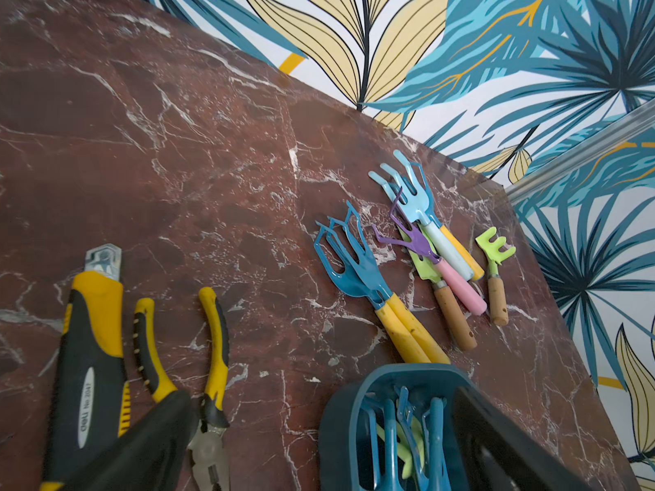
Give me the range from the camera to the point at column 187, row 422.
about 9.3 cm
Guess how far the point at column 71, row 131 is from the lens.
about 22.4 cm
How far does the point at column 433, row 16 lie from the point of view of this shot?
about 39.3 cm
